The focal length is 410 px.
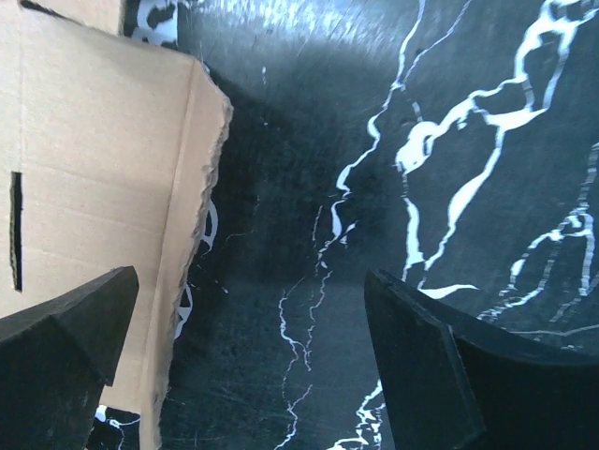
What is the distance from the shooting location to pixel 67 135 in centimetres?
15.5

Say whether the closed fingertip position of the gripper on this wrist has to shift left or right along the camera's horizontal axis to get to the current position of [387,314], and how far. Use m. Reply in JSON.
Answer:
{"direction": "right", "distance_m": 0.046}

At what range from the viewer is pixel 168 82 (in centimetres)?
14.8

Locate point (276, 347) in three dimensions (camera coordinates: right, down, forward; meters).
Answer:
(-0.011, 0.058, 0.192)

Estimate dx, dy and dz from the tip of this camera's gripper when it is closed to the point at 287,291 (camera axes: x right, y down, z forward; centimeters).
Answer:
(1.4, 1.0, 3.3)

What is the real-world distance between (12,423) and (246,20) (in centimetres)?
13.5

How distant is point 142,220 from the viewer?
6.60 inches

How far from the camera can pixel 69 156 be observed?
0.157m

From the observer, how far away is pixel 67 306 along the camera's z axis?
98 mm

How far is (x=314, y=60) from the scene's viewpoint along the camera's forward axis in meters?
0.147

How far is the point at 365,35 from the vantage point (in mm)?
144

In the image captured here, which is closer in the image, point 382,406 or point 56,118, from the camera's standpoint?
point 56,118

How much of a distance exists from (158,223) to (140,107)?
0.047 m

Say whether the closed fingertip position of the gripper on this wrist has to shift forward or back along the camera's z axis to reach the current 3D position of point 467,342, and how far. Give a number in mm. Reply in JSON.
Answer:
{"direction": "back", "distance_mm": 68}

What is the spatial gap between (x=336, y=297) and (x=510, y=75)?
0.108 metres

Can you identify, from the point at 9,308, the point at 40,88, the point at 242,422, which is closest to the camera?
the point at 40,88

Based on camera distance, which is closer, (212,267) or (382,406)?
(212,267)

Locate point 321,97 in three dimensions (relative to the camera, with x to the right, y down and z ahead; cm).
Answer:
(0.8, -4.7, 15.2)

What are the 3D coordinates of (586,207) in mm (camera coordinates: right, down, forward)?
(112, -7, 167)

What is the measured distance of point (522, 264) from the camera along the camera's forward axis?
0.578ft

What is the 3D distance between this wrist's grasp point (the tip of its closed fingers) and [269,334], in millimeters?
52

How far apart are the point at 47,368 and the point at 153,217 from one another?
0.089m

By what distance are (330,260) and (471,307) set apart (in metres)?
0.066

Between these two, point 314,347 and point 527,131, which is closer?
point 527,131

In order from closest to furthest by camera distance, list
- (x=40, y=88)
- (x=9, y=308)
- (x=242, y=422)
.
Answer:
1. (x=40, y=88)
2. (x=9, y=308)
3. (x=242, y=422)

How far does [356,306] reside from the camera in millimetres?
183

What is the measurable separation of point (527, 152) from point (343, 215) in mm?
72
